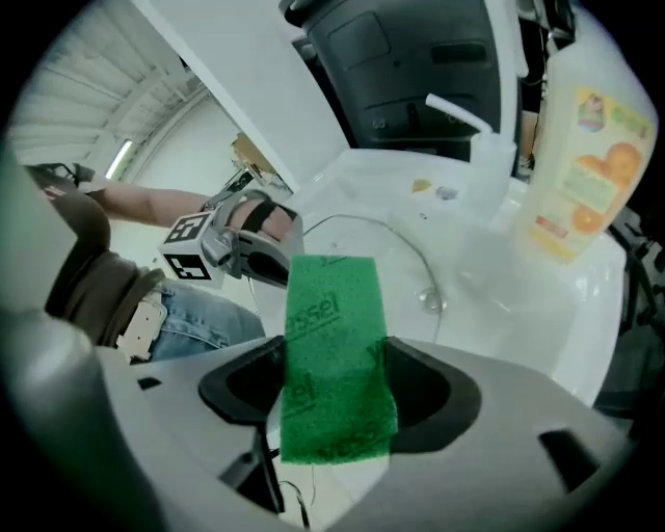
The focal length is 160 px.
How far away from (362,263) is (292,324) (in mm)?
60

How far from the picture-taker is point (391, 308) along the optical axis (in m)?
0.323

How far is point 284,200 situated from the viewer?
77.3 centimetres

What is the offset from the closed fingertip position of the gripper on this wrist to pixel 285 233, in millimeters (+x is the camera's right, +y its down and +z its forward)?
(-53, -89, 84)

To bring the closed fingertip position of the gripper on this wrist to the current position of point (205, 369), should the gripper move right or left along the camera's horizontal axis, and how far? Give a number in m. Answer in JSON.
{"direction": "left", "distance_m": 0.043}

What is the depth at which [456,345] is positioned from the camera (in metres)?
0.241

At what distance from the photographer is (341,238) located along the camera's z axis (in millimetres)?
388

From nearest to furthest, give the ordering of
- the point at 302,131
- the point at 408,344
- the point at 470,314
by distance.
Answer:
the point at 408,344
the point at 470,314
the point at 302,131

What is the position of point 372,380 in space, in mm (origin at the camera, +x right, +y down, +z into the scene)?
(24, 71, 79)

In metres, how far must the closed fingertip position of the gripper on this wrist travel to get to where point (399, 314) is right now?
0.264

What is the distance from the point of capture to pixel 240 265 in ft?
0.665

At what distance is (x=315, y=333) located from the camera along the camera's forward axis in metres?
0.090

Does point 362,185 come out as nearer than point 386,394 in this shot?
No

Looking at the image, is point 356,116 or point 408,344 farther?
point 356,116

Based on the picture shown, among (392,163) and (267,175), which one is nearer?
(392,163)

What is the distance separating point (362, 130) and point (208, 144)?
118.89 inches

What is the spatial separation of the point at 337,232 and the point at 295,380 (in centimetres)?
35.2

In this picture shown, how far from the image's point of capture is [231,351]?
0.061 m

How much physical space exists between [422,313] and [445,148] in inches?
17.49

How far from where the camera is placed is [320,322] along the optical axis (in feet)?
0.306

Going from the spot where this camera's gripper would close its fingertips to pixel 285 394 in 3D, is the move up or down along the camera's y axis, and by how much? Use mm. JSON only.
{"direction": "down", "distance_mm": 24}

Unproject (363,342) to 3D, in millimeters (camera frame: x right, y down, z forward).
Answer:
(19, 51, 91)

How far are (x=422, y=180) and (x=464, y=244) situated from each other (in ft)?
0.498

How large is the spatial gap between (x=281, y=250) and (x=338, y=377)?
5.57 inches

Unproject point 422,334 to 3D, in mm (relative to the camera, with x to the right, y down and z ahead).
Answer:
(186, 150, 284)

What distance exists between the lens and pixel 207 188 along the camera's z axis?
7.473ft

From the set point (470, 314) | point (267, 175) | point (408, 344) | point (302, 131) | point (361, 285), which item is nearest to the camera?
point (408, 344)
